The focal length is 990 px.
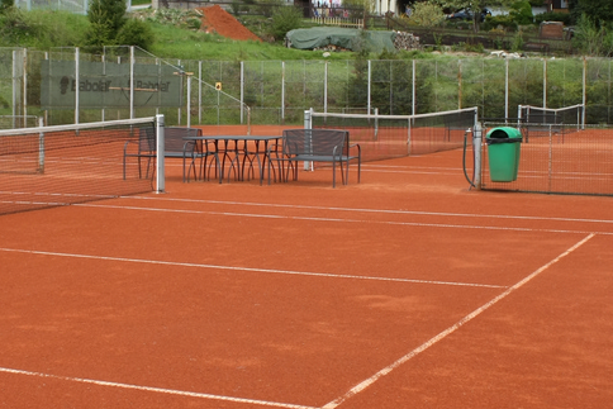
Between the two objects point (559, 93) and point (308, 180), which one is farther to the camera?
point (559, 93)

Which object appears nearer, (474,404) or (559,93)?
(474,404)

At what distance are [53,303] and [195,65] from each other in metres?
28.8

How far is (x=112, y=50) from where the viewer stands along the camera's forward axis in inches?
1412

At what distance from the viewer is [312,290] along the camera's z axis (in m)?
9.41

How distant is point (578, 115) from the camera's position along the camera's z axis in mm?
39963

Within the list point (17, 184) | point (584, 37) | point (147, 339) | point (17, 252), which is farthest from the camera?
point (584, 37)

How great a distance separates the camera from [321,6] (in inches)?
2345

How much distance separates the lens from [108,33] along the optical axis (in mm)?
38010

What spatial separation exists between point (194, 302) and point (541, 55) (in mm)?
46727

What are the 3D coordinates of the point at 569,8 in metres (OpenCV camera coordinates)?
(20.47, -15.45, 78.91)

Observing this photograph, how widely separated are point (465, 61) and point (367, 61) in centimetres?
620

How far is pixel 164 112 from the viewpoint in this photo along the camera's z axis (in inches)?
1345

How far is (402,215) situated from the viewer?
15.0 m

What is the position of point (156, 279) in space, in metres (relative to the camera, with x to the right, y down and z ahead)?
(-1.48, 0.73, 9.73)

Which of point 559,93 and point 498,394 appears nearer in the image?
point 498,394

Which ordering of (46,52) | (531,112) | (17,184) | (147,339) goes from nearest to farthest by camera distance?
(147,339)
(17,184)
(46,52)
(531,112)

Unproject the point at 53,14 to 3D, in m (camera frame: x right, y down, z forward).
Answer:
(-11.84, -8.90, 45.24)

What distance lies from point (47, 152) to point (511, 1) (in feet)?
150

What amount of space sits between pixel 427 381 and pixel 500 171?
40.8ft

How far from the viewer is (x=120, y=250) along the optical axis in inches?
448

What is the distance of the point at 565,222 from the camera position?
14.7 m

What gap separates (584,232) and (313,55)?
36346mm
